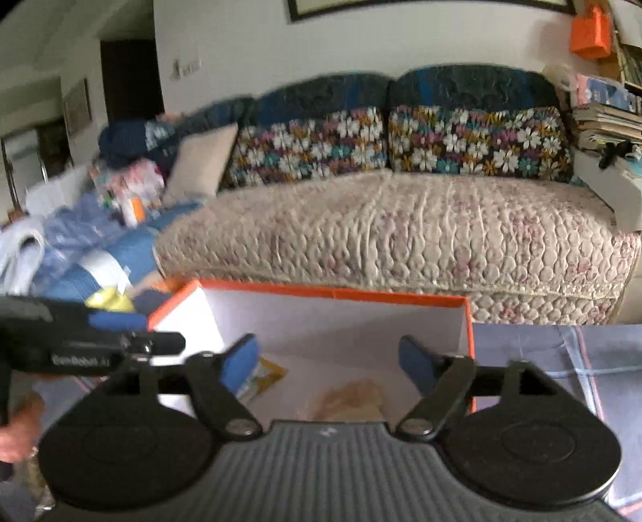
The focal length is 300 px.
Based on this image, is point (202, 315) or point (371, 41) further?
point (371, 41)

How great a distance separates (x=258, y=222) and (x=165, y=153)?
1073 mm

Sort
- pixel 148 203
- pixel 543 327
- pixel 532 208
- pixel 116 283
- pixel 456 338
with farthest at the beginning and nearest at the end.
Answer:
pixel 148 203
pixel 116 283
pixel 532 208
pixel 543 327
pixel 456 338

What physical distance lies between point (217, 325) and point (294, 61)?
5.281 feet

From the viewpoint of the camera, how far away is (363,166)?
110.8cm

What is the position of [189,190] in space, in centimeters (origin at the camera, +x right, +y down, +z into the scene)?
(-68.9, -37.2, 132.0)

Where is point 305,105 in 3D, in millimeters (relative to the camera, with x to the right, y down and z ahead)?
(-120, -753, 1256)

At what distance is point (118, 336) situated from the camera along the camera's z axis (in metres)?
0.139

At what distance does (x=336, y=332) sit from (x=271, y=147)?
1.155m

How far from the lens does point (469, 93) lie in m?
1.017

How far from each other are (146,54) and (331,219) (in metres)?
3.055

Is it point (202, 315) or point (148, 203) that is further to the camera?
point (148, 203)

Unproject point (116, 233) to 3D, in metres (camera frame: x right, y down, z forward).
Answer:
(-0.815, -0.124, 0.925)

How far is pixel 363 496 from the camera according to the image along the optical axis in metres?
0.037

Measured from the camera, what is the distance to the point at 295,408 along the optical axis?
0.263 m

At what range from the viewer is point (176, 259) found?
2.956 ft

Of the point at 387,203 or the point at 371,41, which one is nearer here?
the point at 387,203

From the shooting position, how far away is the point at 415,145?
104.2cm

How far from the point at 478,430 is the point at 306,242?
0.700m

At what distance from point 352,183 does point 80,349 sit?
0.970 meters

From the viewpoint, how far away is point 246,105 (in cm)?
141.9

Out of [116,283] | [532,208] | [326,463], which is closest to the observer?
[326,463]

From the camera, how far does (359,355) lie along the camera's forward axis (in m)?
0.286
